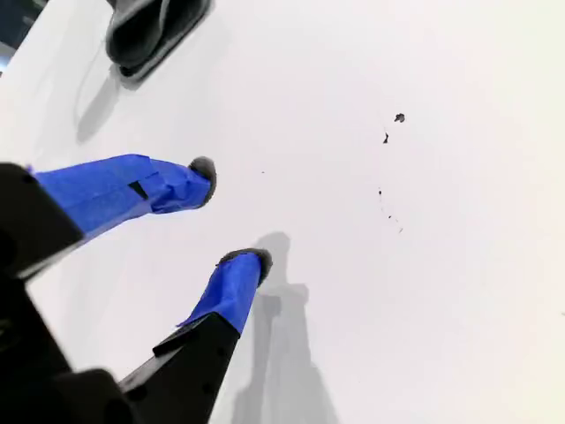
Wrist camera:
What's the depth of the table at pixel (441, 264) in this frame?
10.6 centimetres

From where this photo was taken, how far away is point (139, 306)?
19.1 centimetres

How far away from the viewer does point (427, 230) sit?
11.1 centimetres

How far is point (326, 153) from me, looking through this camera?
14.2 centimetres

Let me know the depth of point (341, 226).
13.0 centimetres

Depth reading at point (402, 319)?
11.0 centimetres

What's the distance to point (391, 52) from the camera position?
13.4 centimetres

Find the distance between point (420, 359) and the camera.
10.4 centimetres

